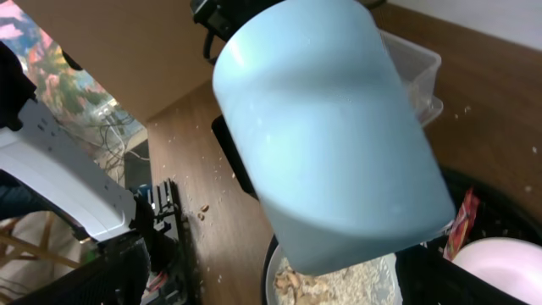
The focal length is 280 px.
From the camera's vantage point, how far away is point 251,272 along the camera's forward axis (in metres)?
0.447

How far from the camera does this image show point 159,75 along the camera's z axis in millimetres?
825

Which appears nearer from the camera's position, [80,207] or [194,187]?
[80,207]

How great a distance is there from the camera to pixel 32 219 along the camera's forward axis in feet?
7.098

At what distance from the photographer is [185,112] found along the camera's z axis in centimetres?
84.4

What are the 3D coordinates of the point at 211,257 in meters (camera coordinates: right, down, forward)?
(-0.103, 0.192, 0.494)

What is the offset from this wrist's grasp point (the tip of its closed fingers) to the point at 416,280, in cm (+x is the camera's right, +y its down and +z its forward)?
(4.4, 0.4, -1.3)

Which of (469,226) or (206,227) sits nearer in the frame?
(469,226)

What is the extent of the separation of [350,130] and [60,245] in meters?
2.655

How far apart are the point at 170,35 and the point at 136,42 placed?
0.093 metres

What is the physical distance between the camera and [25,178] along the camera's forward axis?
0.299 meters

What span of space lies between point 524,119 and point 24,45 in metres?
2.615

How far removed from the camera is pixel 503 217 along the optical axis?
0.351 metres

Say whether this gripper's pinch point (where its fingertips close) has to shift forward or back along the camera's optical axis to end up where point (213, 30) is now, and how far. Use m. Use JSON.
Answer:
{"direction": "forward", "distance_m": 0.090}

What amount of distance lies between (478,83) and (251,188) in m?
0.468

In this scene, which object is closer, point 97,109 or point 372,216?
point 372,216

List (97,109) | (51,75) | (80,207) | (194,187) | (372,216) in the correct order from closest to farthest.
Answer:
1. (372,216)
2. (80,207)
3. (194,187)
4. (51,75)
5. (97,109)

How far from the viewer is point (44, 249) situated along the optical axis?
1.769m

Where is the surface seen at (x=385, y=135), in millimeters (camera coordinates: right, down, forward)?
(36, -5, 83)

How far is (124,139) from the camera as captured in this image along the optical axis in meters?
2.547

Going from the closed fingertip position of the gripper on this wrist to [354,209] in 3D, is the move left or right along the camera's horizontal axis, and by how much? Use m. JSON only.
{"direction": "right", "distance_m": 0.025}

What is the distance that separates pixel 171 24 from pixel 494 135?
772mm

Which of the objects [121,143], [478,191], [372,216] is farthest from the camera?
[121,143]

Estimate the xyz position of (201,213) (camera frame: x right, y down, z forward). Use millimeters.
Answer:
(-137, 128, 565)

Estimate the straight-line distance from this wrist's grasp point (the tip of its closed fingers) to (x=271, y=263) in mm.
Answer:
351

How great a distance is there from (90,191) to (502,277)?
0.499 meters

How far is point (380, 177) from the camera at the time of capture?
7.9 cm
